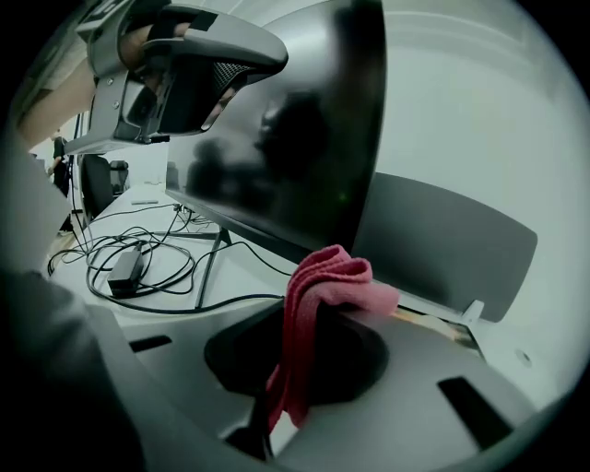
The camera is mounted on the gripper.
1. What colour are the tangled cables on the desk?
The cables are black.
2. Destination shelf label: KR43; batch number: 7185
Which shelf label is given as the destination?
KR43
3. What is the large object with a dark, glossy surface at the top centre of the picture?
It is a monitor.
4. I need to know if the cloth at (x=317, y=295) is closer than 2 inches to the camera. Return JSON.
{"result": false}
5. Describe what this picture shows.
A wide-angle view of a white desk shows a dark monitor, tangled black cables and a reddish cloth held by a gripper, with another gripper-like device at the upper left.
